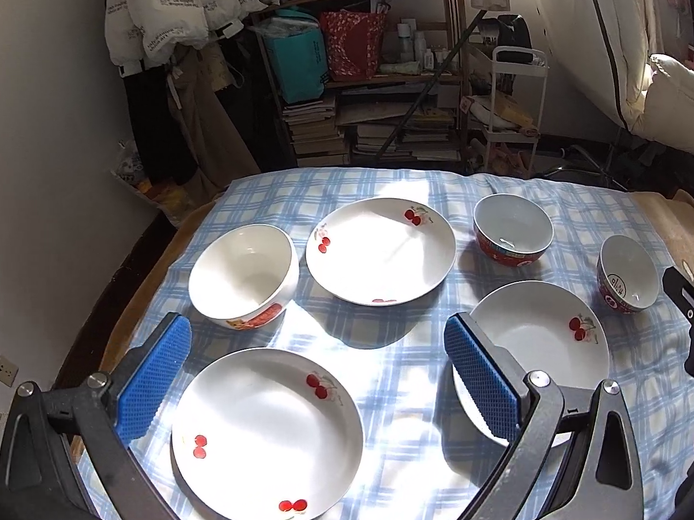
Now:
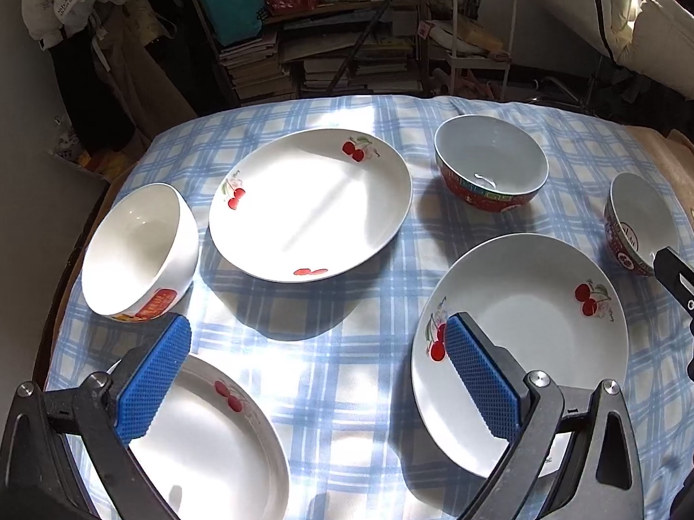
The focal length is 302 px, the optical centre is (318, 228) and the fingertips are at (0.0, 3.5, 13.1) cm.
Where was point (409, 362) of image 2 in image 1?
[451, 365]
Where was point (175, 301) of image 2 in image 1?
[278, 314]
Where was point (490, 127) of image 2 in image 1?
[514, 203]
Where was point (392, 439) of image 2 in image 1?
[435, 421]
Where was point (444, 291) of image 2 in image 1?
[474, 318]
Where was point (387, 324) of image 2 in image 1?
[436, 339]
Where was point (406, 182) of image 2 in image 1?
[452, 243]
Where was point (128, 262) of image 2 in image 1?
[228, 283]
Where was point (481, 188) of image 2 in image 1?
[504, 248]
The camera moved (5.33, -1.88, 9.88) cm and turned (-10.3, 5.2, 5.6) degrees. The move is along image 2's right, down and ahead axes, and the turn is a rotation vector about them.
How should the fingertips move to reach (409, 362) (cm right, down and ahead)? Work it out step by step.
Match in image 1: (451, 365)
Lens distortion: too large to triangulate
Depth ≈ 19.0 cm
Right of the camera ≈ 6.4 cm
Down from the camera ≈ 9.5 cm
From the fingertips = (right, down, depth) − fingertips = (6.4, 9.5, 19.0) − (0.0, 3.5, 13.1) = (6.4, 6.0, 5.9) cm
If I closed now, would that point be between the fingertips? no
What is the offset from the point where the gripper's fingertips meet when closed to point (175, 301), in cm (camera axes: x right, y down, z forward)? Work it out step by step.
Match in image 1: (278, 314)
Lens distortion: too large to triangulate
Depth ≈ 22.8 cm
Right of the camera ≈ -12.0 cm
Down from the camera ≈ 6.1 cm
From the fingertips = (right, down, depth) − fingertips = (-12.0, 6.1, 22.8) − (0.0, 3.5, 13.1) = (-12.0, 2.6, 9.7) cm
If I closed now, would that point be between the fingertips? no
